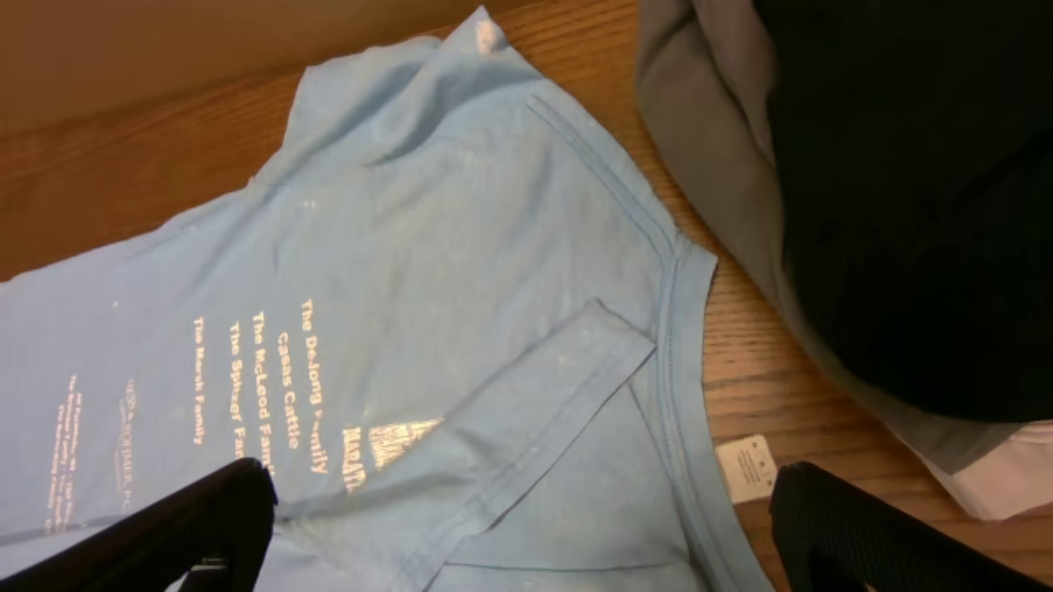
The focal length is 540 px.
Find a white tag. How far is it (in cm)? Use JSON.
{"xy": [744, 454], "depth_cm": 24.8}
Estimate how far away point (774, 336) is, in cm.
25.8
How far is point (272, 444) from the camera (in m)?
0.33
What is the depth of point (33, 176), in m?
0.49
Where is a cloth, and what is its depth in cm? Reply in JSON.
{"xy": [403, 326], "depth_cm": 32.3}
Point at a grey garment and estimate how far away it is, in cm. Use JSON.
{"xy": [721, 171], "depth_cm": 23.6}
